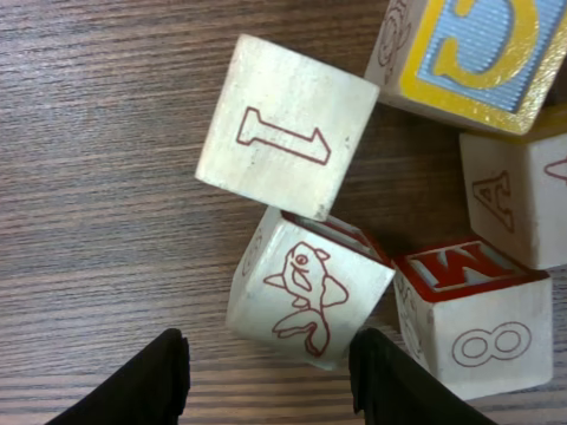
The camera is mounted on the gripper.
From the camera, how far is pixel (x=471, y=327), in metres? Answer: Roughly 0.090 m from the viewpoint.
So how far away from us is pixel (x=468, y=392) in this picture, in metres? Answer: It's roughly 0.095 m from the lens.
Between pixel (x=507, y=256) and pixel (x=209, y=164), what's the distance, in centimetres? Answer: Around 8.0 cm, point to point.
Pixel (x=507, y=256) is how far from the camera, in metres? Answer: It's 0.100 m away.
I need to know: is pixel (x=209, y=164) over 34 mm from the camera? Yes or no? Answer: Yes.
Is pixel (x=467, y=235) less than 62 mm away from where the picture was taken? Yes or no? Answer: No.
